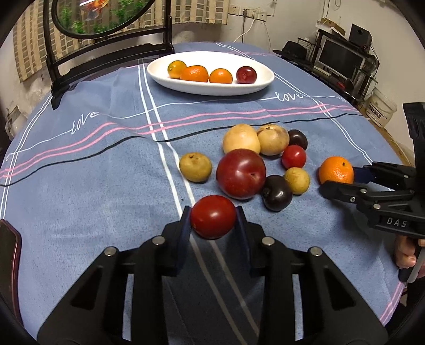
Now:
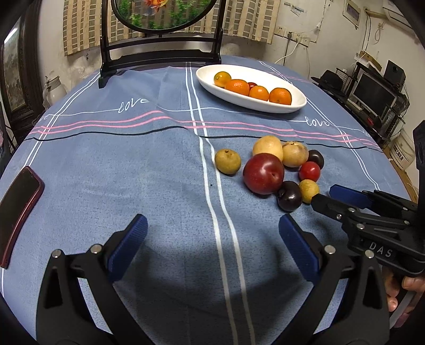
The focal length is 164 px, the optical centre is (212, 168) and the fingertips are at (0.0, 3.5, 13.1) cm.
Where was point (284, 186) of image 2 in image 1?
[268, 183]
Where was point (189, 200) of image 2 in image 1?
[160, 227]
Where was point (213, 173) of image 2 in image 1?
[181, 185]
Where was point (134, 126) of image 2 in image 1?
[87, 147]
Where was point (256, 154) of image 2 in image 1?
[228, 153]
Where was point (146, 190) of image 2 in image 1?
[112, 223]
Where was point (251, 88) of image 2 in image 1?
[210, 73]
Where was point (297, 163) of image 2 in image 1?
[278, 149]
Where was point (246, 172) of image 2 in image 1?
[220, 176]
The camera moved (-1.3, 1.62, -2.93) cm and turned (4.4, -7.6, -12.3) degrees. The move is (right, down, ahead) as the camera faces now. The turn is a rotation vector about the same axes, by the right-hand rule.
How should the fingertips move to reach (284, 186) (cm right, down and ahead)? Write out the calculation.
Match in image 1: (268, 183)
Lens distortion: small
Without the rotation = (268, 183) rotated by (-4.4, 7.6, 12.3) degrees = (288, 212)
Parallax in y = 212 - 186 = 26 px
Pixels from centre = 212 - 168 = 44 px
Depth = (focal length * move down - pixels from centre * move ahead) / parallax = (164 * 1.62 - 44 * (-2.93)) / 26 = (265.68 - (-128.92)) / 26 = 394.6 / 26 = 15.2 cm
Right of the camera ≈ 7.2 cm
Down from the camera ≈ 1.8 cm
From the fingertips = (right, down, depth) - fingertips = (7.2, 1.8, 15.2) - (0.0, 3.5, 13.1) = (7.2, -1.7, 2.1) cm
Between the fingers? no
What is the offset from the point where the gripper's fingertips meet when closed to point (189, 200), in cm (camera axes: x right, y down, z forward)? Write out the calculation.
Match in image 1: (160, 227)
Lens distortion: too large to triangulate
Depth ≈ 14.5 cm
Right of the camera = (x - centre x) * depth / focal length = (189 - 212) * 14.5 / 164 = -2.0 cm
Down from the camera = (y - centre y) * depth / focal length = (200 - 168) * 14.5 / 164 = 2.8 cm
From the fingertips = (right, down, depth) - fingertips = (-2.0, 2.8, 14.5) - (0.0, 3.5, 13.1) = (-2.0, -0.7, 1.4) cm
Between the fingers? no
